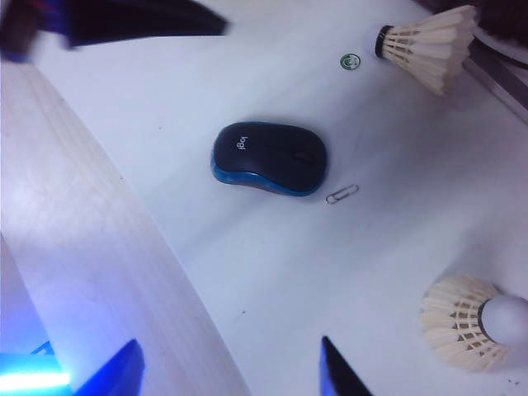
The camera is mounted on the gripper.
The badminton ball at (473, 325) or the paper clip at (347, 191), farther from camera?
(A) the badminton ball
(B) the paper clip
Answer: B
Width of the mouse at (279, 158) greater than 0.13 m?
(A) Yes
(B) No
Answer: B
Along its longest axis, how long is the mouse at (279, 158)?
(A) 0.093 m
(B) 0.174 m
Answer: A
